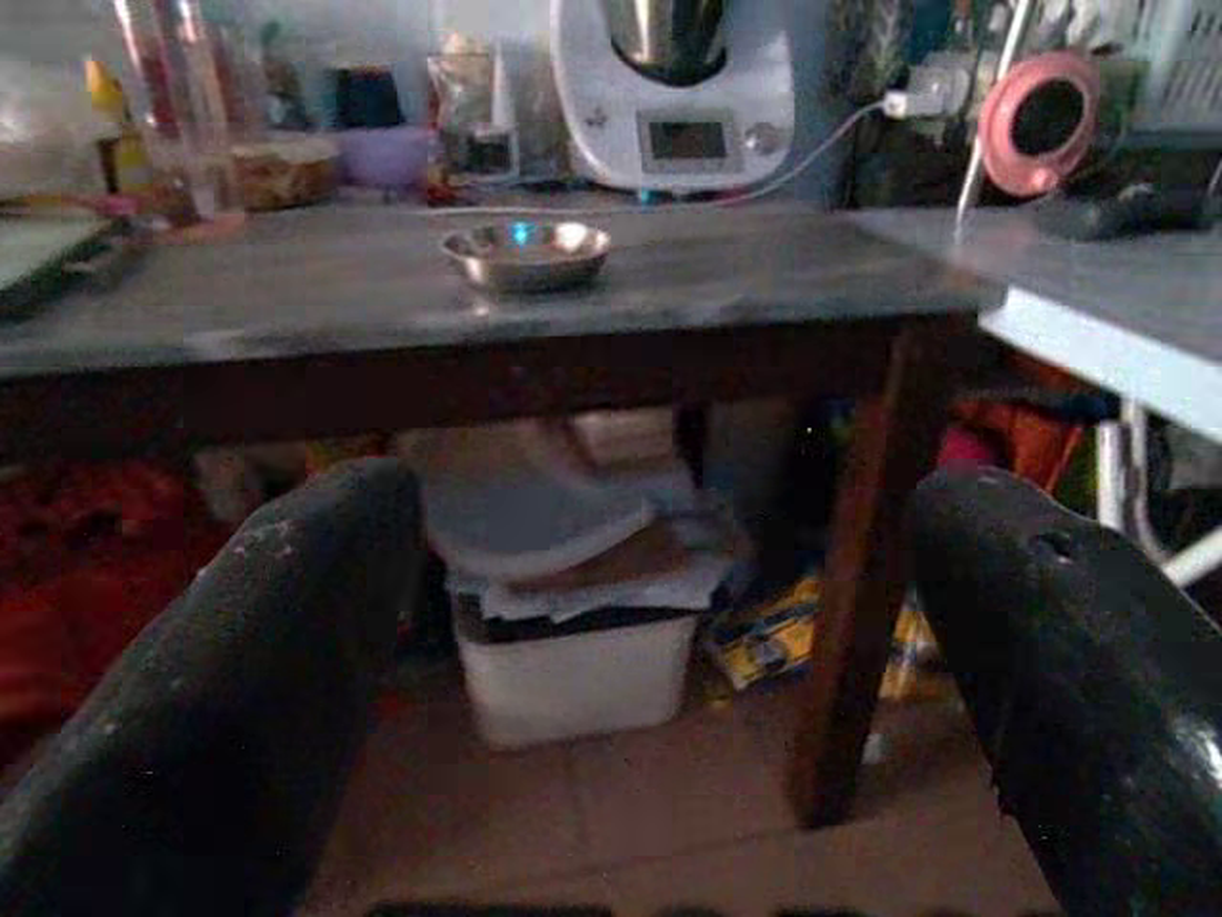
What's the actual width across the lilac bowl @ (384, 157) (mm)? 68mm
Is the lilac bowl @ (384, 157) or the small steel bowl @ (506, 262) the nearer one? the small steel bowl
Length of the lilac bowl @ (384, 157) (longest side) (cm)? 10.0cm
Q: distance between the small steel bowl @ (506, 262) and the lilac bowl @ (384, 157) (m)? 0.433m
